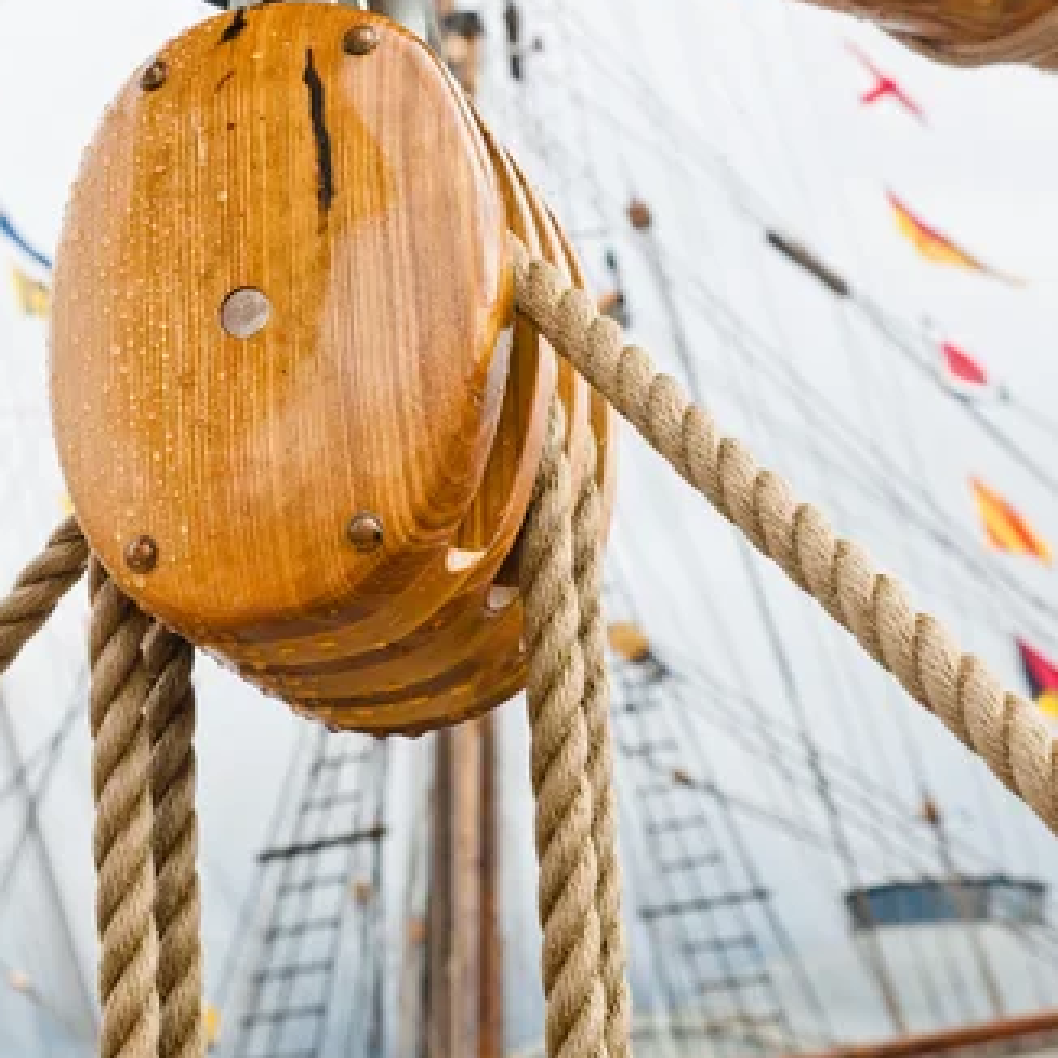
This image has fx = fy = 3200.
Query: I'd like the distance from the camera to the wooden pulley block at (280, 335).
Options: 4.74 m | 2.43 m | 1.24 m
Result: 1.24 m
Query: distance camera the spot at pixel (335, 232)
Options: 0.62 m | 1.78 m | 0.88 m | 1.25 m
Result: 1.25 m
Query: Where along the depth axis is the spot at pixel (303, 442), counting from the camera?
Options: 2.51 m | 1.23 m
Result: 1.23 m
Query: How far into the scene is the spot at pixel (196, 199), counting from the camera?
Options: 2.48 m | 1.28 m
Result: 1.28 m
